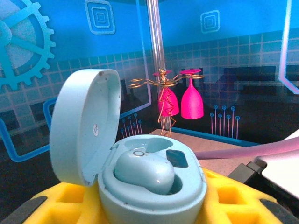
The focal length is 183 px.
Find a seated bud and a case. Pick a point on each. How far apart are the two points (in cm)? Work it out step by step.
Seated bud: pixel (145, 172), depth: about 5.5 cm
Case: pixel (151, 207), depth: about 5.0 cm
Difference in the image plane: about 0.8 cm
Depth difference = 5.5 - 5.0 = 0.5 cm
Total distance = sqrt(difference in the image plane^2 + depth difference^2) = sqrt(0.8^2 + 0.5^2) = 0.9 cm
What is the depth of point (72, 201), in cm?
6.6
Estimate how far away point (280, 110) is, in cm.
63.3
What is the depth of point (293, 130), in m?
0.625
